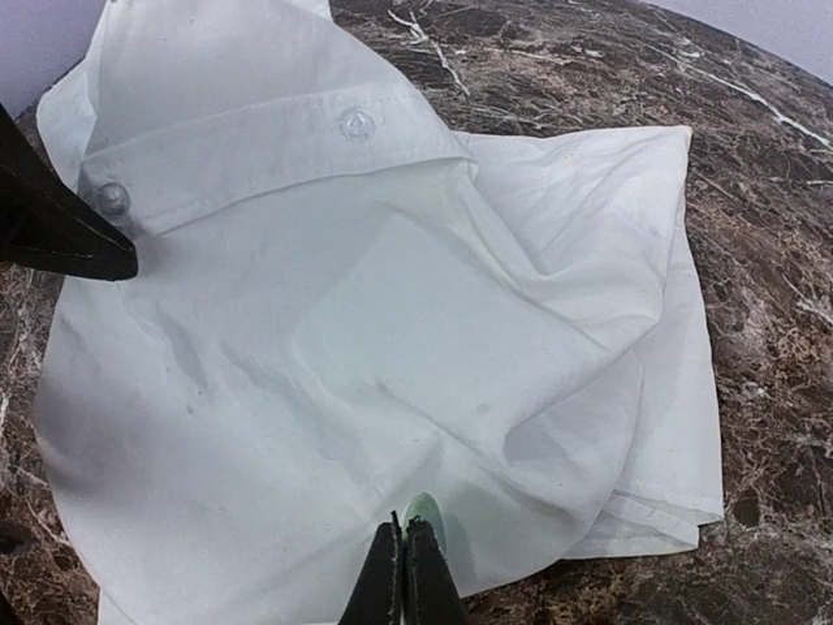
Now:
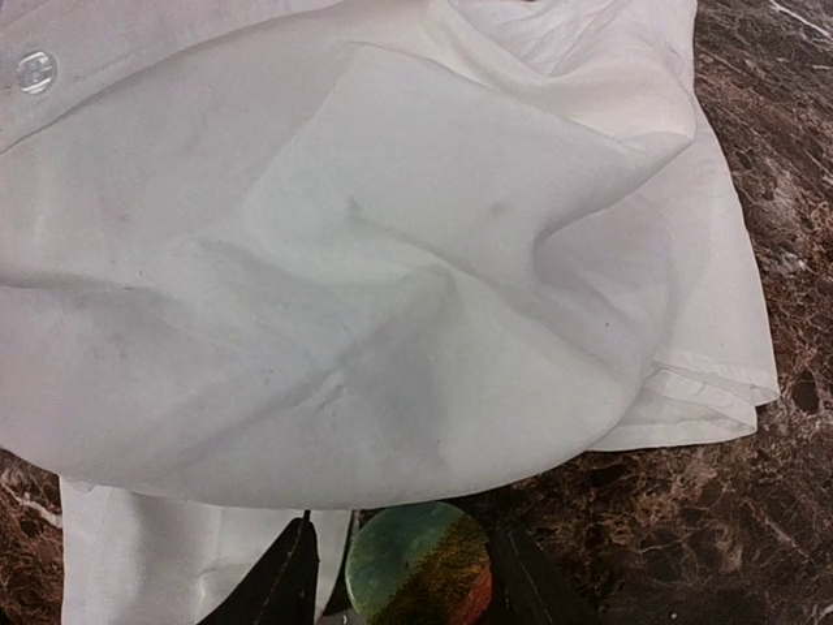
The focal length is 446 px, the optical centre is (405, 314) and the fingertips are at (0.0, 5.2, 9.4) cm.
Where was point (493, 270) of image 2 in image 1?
[473, 445]
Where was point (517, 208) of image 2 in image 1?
[497, 409]
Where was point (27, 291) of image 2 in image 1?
[106, 398]
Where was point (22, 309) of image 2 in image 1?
[103, 417]
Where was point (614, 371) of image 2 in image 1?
[565, 515]
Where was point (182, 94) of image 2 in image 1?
[238, 237]
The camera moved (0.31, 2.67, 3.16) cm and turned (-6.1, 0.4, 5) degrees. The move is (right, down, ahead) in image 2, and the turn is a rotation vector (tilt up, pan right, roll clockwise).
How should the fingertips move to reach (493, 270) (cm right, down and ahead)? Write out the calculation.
Same point in image 1: (473, 445)
Lens distortion: small
With the camera's turn undone = (473, 445) rotated by (6.1, -0.4, -5) degrees = (477, 389)
Parallax in y = 389 − 270 = 119 px
Pixels from centre = 389 − 314 = 75 px
Depth = (focal length × move down − pixels from centre × move ahead) / parallax = (446 × 2.67 − 75 × 3.16) / 119 = (1190.82 − 237) / 119 = 953.82 / 119 = 8.0 cm
Right of the camera = (x − centre x) × depth / focal length = (493 − 405) × 8.0 / 446 = 1.6 cm
Down from the camera = (y − centre y) × depth / focal length = (270 − 314) × 8.0 / 446 = -0.8 cm
Offset = (right, down, depth) − fingertips = (1.6, -0.8, 8.0) − (0.0, 5.2, 9.4) = (1.6, -6.0, -1.4) cm
If I closed now, would that point be between the fingertips? no
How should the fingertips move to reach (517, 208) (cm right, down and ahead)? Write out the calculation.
Same point in image 1: (497, 409)
Lens distortion: small
With the camera's turn undone = (497, 409) rotated by (6.1, -0.4, -5) degrees = (498, 352)
Parallax in y = 352 − 208 = 144 px
Pixels from centre = 352 − 314 = 38 px
Depth = (focal length × move down − pixels from centre × move ahead) / parallax = (446 × 2.67 − 38 × 3.16) / 144 = (1190.82 − 120.08) / 144 = 1070.74 / 144 = 7.4 cm
Right of the camera = (x − centre x) × depth / focal length = (517 − 405) × 7.4 / 446 = 1.9 cm
Down from the camera = (y − centre y) × depth / focal length = (208 − 314) × 7.4 / 446 = -1.8 cm
Offset = (right, down, depth) − fingertips = (1.9, -1.8, 7.4) − (0.0, 5.2, 9.4) = (1.9, -7.0, -2.0) cm
If I closed now, would that point be between the fingertips? no
